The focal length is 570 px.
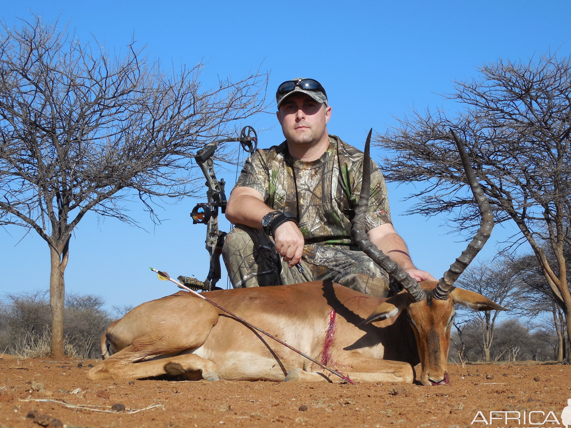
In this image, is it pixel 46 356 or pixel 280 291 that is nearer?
pixel 280 291

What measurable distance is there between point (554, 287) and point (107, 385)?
11507 millimetres

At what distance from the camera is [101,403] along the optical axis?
313 centimetres

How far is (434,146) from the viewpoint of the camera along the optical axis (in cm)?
1348

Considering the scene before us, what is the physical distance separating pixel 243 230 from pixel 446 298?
2.22 m

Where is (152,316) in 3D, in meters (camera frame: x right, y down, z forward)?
(-1.12, 0.86, 4.84)

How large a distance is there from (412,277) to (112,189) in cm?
756

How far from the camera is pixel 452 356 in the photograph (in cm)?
3007

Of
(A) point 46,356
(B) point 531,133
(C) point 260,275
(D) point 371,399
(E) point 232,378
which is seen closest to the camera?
(D) point 371,399

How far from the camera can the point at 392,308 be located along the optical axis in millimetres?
4300

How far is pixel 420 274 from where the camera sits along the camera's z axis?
4721mm

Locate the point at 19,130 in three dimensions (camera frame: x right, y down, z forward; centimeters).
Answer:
(-464, -145, 999)

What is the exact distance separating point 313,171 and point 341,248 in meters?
0.94

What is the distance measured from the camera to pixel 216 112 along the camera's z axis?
11.6m

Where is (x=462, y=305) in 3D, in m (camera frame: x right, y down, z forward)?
(1.36, 0.71, 4.41)

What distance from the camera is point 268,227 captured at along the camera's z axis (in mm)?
4907

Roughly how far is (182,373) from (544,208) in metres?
10.3

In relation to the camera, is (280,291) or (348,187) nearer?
(280,291)

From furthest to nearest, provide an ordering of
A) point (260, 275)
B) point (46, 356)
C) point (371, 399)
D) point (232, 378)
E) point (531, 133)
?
1. point (531, 133)
2. point (46, 356)
3. point (260, 275)
4. point (232, 378)
5. point (371, 399)

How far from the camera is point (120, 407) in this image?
9.51 ft

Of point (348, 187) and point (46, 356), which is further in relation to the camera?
point (46, 356)

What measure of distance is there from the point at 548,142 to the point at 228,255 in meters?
9.50

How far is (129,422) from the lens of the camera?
8.57 feet
